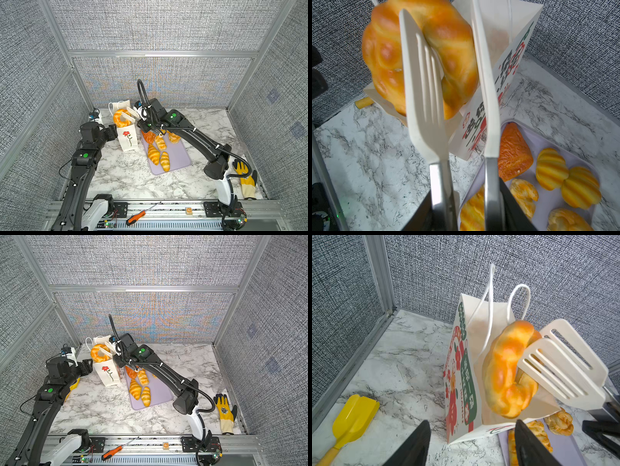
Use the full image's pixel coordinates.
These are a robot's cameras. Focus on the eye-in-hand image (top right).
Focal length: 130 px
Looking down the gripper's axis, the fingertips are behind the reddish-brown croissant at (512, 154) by 173mm.
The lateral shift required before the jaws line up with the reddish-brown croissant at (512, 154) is 107mm to the right.
